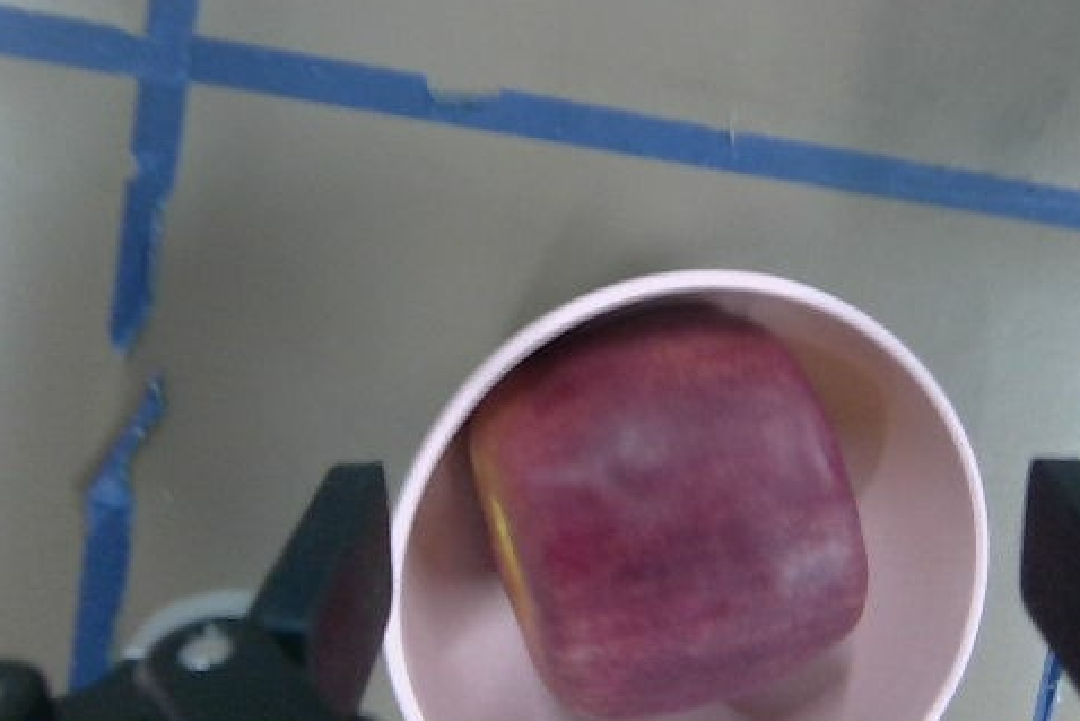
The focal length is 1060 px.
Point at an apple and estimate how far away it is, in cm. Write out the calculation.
Position in the image: (660, 478)
Opposite edges: (614, 318), (723, 700)
Apparent size = √((723 - 614)² + (700 - 318)²) = 397 px
Real size ≈ 7.4 cm
Distance from the camera = focal length · real size / apparent size = 1060 · 7.4 / 397 = 19.8 cm
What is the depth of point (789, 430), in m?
0.195
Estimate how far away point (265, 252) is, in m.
0.232
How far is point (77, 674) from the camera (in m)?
0.234
